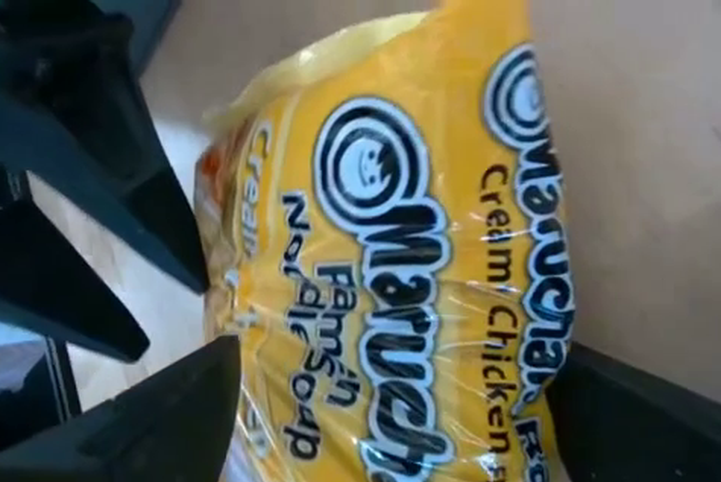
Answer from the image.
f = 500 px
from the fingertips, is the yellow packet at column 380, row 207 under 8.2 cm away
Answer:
yes
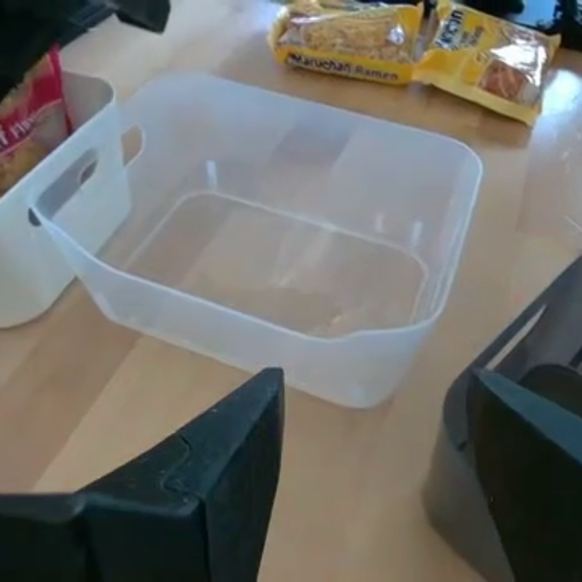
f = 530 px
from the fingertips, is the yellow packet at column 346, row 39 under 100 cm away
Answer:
yes
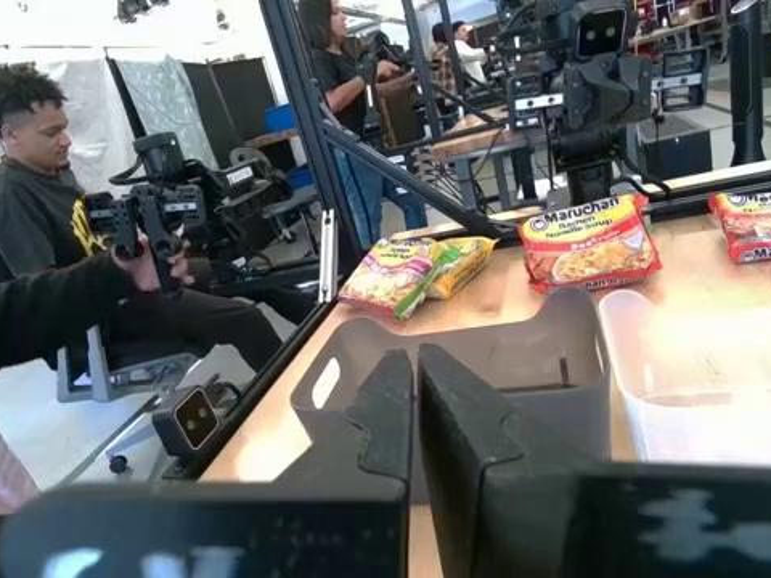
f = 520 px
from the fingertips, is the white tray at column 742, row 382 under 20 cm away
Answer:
no
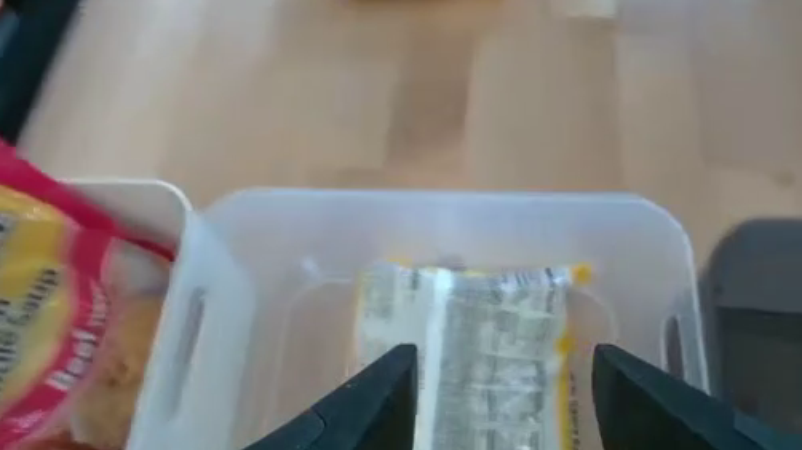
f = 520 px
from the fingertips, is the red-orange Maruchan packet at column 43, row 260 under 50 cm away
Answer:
yes
